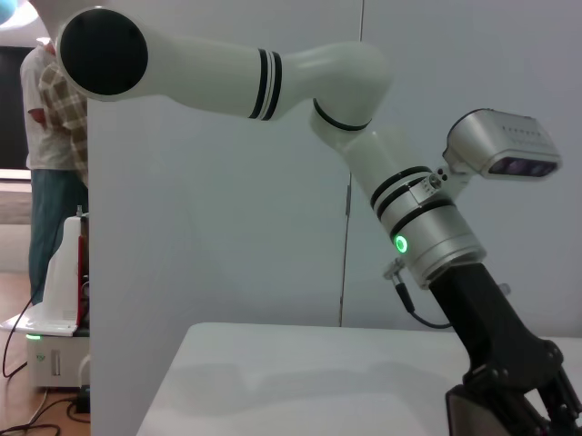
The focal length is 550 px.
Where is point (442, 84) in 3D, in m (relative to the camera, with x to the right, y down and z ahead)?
(0.199, -0.187, 0.759)

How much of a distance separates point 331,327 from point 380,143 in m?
0.377

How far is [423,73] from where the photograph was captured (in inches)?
29.75

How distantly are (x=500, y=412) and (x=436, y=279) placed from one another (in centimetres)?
10.9

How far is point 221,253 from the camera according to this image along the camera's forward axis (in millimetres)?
815

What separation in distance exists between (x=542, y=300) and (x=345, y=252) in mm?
303

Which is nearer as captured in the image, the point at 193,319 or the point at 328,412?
the point at 328,412

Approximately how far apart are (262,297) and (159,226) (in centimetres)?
18.5

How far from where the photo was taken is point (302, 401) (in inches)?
22.54

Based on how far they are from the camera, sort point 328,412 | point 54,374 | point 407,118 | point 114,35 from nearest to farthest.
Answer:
point 114,35, point 328,412, point 407,118, point 54,374

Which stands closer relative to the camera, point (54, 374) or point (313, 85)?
point (313, 85)

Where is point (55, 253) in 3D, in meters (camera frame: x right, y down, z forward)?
(-0.881, 0.123, 2.029)

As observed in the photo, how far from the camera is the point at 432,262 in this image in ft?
1.434

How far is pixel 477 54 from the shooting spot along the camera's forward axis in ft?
2.467

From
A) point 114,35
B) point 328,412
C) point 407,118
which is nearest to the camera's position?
point 114,35

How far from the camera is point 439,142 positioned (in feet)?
2.544

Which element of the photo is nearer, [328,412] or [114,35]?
[114,35]

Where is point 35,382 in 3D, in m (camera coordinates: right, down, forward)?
(-0.940, 0.585, 1.995)

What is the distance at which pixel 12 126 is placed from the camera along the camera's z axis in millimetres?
4397

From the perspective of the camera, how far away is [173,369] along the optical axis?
2.045 feet

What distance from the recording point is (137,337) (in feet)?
2.780

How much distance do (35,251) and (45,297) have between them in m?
0.235

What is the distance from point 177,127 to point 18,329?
153.9 centimetres
